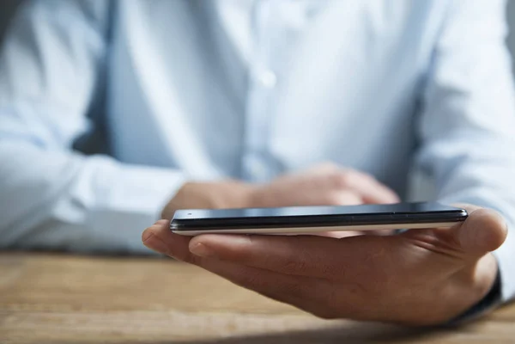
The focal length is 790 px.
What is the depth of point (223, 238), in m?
0.383
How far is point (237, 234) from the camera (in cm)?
38.9
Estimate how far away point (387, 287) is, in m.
0.420
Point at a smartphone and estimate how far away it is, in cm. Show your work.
Pixel: (314, 218)
Endpoints: (170, 223), (466, 215)
Size in pixels = √((466 − 170)² + (223 − 215)²) = 296 px
Physical size ≈ 14.3 cm
Depth = focal length × physical size ÷ size in pixels = 790 × 14.3 ÷ 296 = 38.2 cm
